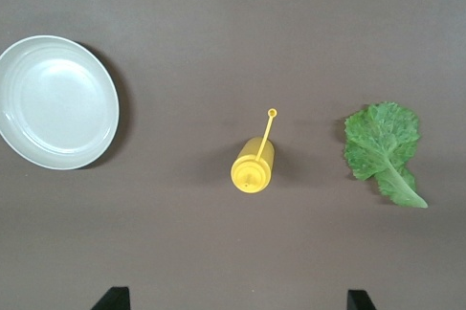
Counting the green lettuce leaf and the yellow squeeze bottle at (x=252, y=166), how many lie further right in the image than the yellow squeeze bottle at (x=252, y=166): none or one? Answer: One.
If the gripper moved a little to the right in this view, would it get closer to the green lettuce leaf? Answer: Yes.
